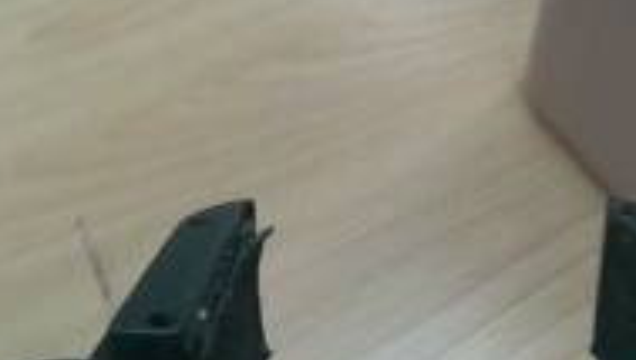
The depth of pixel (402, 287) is 20.2 centimetres.
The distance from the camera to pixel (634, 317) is 8.9 centimetres.
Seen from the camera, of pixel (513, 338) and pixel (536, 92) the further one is pixel (536, 92).
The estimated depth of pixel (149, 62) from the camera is 25.2 centimetres.
